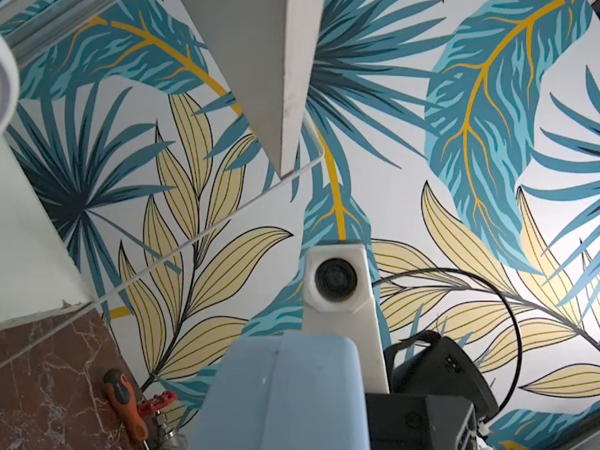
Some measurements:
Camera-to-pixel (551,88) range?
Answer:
80.0 centimeters
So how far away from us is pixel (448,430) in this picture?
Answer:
18.3 centimeters
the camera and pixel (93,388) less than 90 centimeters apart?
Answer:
Yep
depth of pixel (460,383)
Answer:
28.8 centimeters
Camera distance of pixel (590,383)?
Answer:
78.3 centimeters
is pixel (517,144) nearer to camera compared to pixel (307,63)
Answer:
Nope
